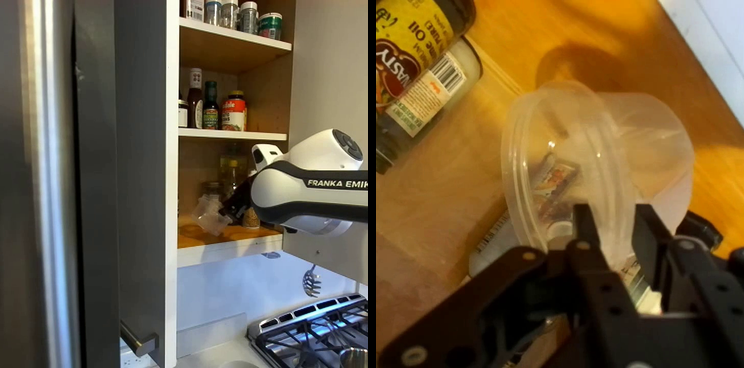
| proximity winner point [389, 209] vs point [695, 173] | Point [695, 173] |
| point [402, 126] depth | 309 mm |
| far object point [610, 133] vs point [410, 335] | Point [610, 133] |
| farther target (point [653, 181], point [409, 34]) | Point [409, 34] |
